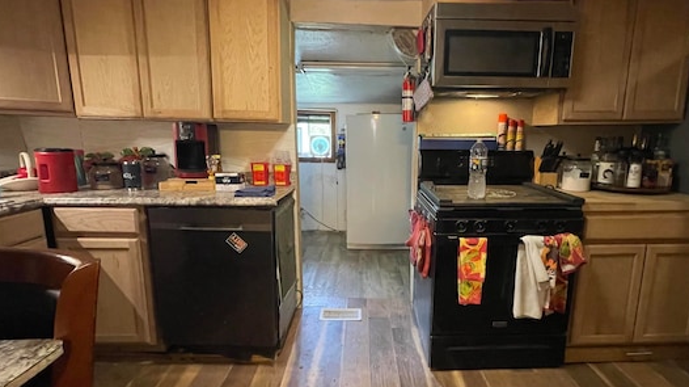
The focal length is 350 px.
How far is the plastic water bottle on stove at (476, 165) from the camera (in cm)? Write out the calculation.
Endpoints: (480, 138), (476, 199)
Real size ≈ 34.4 cm
Size in the image = sqrt((480 - 476)^2 + (199 - 138)^2) = 61 px
Distance from the camera = focal length * real size / size in the image = 350 * 34.4 / 61 = 197.4 cm
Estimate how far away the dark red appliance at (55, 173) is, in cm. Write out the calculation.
Endpoints: (55, 148), (55, 193)
Real size ≈ 24.2 cm
Size in the image = 193 - 148 = 45 px
Distance from the camera = focal length * real size / size in the image = 350 * 24.2 / 45 = 188.2 cm
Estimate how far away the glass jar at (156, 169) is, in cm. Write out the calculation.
Endpoints: (156, 153), (156, 189)
Real size ≈ 22.3 cm
Size in the image = 189 - 153 = 36 px
Distance from the camera = focal length * real size / size in the image = 350 * 22.3 / 36 = 216.8 cm
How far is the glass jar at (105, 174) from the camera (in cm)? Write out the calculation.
Endpoints: (88, 176), (122, 176)
Real size ≈ 20.2 cm
Size in the image = 122 - 88 = 34 px
Distance from the camera = focal length * real size / size in the image = 350 * 20.2 / 34 = 207.9 cm
